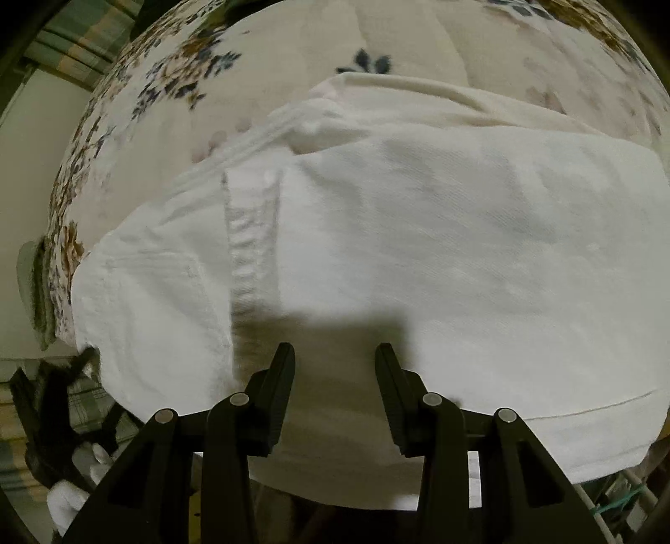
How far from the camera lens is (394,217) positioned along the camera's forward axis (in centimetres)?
11.3

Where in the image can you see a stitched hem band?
[251,234]

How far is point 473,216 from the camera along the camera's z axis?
103 millimetres

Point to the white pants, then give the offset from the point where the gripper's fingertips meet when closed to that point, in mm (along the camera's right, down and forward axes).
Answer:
[419, 234], offset (39, -58, -19)

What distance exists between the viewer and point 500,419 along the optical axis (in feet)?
0.206

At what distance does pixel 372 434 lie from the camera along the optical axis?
0.119 metres

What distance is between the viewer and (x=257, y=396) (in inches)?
3.21

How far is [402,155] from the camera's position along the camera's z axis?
0.109 metres

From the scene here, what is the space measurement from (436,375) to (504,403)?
44mm

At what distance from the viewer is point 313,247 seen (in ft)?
0.410

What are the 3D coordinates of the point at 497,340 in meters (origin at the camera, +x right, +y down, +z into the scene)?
(0.082, 0.028, 0.105)

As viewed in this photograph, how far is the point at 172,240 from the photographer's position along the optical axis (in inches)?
6.24

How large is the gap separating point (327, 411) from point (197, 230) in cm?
13.5

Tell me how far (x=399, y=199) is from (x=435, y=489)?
0.111m

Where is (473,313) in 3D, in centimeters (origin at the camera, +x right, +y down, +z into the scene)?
(6.8, 1.5, 10.8)
